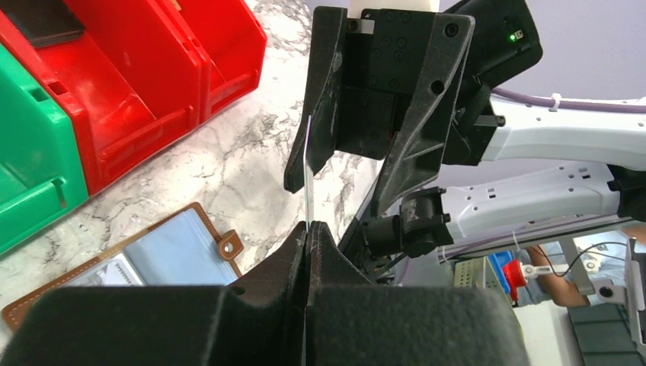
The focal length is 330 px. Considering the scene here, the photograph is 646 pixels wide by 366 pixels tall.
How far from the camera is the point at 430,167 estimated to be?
0.223 m

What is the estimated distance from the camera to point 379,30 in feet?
0.692

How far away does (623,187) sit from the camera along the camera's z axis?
1.186 feet

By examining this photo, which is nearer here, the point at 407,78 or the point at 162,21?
the point at 407,78

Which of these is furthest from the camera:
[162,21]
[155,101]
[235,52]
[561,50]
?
[561,50]

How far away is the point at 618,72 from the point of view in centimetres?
54.7

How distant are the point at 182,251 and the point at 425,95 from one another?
231 mm

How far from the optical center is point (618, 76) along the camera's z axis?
549mm

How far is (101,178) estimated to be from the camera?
22.1cm

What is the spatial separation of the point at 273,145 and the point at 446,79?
0.297 m

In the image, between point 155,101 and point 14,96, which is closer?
point 14,96

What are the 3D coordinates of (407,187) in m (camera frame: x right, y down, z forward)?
(0.051, 0.001, 0.207)

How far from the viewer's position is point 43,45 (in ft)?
0.822

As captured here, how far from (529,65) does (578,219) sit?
21.18 inches

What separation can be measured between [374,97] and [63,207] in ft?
0.698

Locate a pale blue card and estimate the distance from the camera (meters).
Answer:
[175, 252], 0.278 meters

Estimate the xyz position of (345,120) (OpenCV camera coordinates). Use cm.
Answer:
(1.4, -5.0, 24.6)

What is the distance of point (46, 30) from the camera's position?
0.251 m
